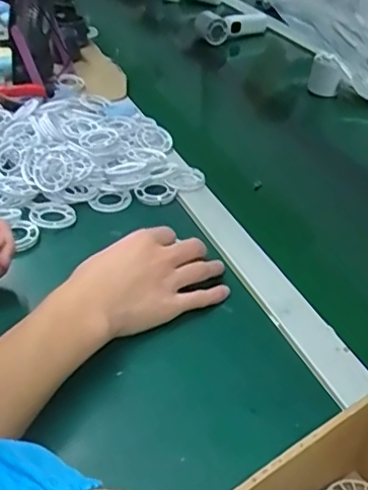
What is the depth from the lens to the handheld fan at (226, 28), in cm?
124.8
